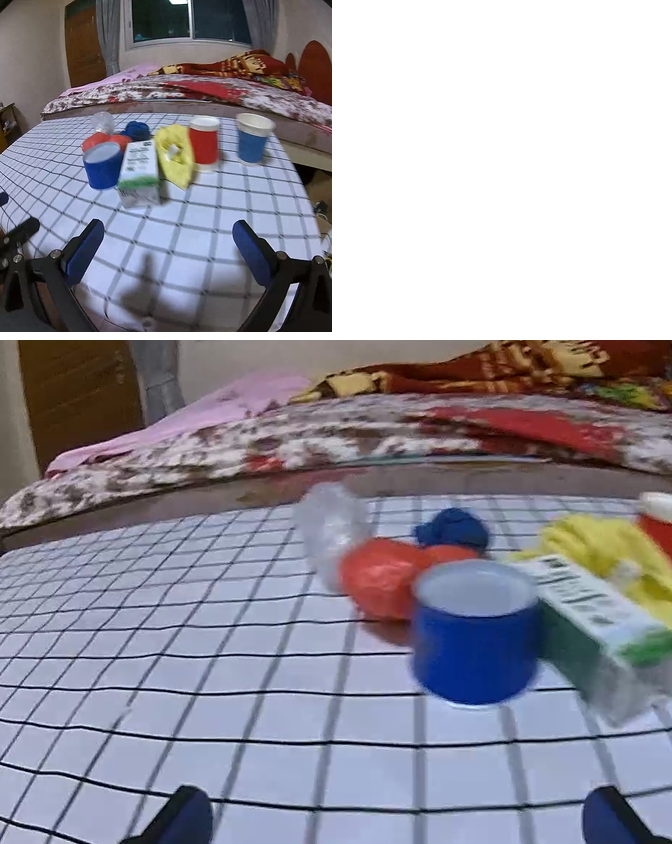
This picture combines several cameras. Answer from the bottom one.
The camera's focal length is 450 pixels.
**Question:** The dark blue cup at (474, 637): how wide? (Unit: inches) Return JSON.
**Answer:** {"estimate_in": 2.7}

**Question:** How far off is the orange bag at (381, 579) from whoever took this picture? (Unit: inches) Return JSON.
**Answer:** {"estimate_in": 10.1}

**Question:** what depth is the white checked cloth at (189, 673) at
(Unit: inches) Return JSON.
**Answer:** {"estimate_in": 10.5}

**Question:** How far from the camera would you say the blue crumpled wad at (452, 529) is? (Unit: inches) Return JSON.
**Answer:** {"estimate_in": 12.9}

